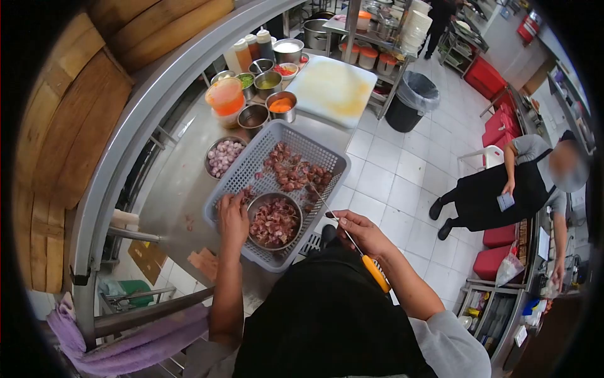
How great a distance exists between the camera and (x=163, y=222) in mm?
605

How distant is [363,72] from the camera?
2.407ft

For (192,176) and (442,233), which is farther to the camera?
(442,233)

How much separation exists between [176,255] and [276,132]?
58.4 cm

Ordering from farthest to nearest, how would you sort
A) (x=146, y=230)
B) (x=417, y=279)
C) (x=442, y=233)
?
(x=442, y=233) → (x=146, y=230) → (x=417, y=279)

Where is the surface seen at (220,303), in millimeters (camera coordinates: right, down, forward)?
(-198, 241, 367)

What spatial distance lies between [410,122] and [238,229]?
5.640 feet

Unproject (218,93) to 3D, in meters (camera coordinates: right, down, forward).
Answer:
(-0.314, -0.376, 0.562)

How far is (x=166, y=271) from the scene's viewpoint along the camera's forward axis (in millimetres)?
1260

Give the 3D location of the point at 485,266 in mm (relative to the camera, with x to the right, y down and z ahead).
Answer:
(1572, 591, 1053)

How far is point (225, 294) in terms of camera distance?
382 millimetres

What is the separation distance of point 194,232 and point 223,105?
1.542ft

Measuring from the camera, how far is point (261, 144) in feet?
1.995

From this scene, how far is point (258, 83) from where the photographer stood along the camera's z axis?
0.697 meters

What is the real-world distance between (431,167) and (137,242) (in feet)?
9.402

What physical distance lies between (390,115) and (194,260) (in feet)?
5.925

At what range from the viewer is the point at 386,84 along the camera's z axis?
1.353 metres

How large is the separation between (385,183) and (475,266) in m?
1.199

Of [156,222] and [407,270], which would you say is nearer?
[407,270]

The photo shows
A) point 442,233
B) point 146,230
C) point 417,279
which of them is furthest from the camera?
point 442,233

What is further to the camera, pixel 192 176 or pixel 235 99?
pixel 192 176

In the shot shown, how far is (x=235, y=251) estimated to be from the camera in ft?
1.399

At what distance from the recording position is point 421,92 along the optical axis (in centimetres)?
122.4
